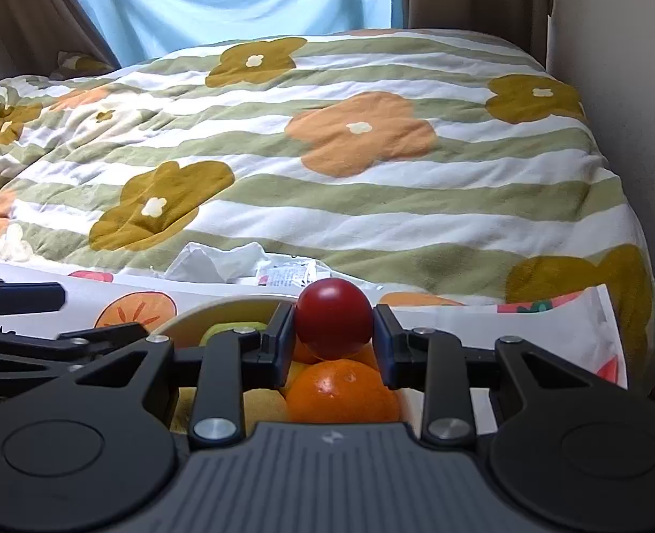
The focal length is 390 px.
Looking at the small round red tomato at <334, 318> and the spot at pixel <117, 117>, the camera sits closer to the small round red tomato at <334, 318>.
The small round red tomato at <334, 318> and the spot at pixel <539, 233> are 50 centimetres apart.
The spot at pixel <202, 28> lies at roughly 130 centimetres from the camera.
Between the spot at pixel <503, 148> and the spot at pixel <539, 233>, the object deeper in the scene is the spot at pixel <503, 148>.
Along the camera's viewing axis, the spot at pixel <292, 237> is 59 centimetres out.
Relative to the camera, the spot at pixel <639, 284> sits at a depth of 43 centimetres.
Measured point to point, the spot at pixel <117, 117> and the spot at pixel <503, 148> are 94 centimetres apart.
Along the camera's viewing axis, the spot at pixel <583, 240> is 49 centimetres out.
